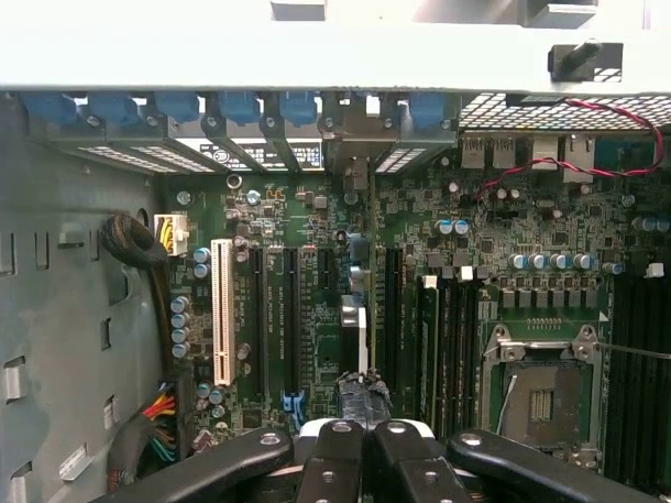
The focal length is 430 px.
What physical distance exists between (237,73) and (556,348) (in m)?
0.25

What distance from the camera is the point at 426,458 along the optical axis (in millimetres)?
93

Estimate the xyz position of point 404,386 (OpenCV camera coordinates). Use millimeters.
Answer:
(43, 84, 268)

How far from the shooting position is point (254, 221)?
262mm

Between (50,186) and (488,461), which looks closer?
(488,461)

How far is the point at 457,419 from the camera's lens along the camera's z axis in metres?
0.27

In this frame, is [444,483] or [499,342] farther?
[499,342]

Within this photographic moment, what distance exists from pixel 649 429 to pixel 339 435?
10.56 inches

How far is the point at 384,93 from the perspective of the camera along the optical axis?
14.9 centimetres

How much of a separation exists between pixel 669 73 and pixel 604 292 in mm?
189

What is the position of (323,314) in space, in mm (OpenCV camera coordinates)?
(-7, 39, 266)

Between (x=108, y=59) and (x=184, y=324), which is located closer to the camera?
(x=108, y=59)

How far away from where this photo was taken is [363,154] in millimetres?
185

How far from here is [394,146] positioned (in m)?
0.16

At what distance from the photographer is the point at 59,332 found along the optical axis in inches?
6.72

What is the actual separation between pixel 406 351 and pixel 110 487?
6.72 inches

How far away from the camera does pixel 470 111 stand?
0.19m

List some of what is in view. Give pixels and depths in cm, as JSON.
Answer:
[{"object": "motherboard", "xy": [351, 279], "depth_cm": 20.9}]
